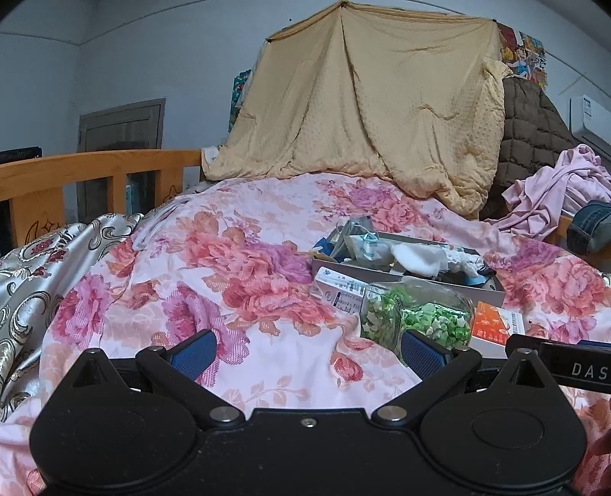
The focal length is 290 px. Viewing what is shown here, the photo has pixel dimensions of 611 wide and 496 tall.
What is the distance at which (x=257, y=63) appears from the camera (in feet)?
3.896

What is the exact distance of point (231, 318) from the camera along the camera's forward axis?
0.286m

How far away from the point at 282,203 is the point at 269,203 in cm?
5.9

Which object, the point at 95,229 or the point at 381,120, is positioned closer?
the point at 95,229

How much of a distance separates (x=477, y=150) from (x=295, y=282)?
2.811 feet

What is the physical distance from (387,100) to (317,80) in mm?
313

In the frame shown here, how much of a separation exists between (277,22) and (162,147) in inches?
39.37

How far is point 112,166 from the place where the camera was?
0.474 metres

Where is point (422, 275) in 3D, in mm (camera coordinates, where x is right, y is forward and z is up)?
(183, 439, -20)

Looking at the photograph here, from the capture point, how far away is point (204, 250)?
407mm

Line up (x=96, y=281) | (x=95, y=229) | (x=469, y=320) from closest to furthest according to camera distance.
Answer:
(x=96, y=281) < (x=469, y=320) < (x=95, y=229)

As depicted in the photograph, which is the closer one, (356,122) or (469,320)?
(469,320)

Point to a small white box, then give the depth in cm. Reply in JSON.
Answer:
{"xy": [336, 288], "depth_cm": 38.7}

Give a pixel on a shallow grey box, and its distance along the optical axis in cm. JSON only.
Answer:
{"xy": [493, 292], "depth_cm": 40.0}

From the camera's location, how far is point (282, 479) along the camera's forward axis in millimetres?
41

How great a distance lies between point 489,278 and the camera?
0.438 meters

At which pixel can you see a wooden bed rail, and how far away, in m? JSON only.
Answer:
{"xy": [76, 172], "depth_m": 0.376}

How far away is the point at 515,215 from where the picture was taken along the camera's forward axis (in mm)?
647

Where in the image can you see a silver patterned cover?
(34,275)

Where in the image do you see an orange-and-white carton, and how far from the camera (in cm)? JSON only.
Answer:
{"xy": [493, 324], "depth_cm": 29.7}

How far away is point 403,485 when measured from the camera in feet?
0.124

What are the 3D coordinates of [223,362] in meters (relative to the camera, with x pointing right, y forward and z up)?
(-0.072, 0.223, -0.084)
